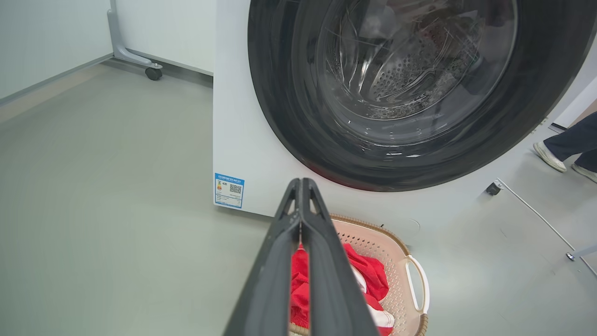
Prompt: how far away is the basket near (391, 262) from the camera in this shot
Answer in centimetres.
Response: 51.8

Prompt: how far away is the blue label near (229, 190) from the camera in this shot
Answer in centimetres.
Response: 57.7

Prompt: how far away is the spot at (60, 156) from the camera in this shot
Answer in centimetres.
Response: 61.1

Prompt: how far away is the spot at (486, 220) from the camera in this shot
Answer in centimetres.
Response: 96.9

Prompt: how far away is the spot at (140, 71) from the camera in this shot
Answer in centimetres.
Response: 108.5

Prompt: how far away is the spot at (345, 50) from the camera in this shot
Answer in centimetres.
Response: 36.8

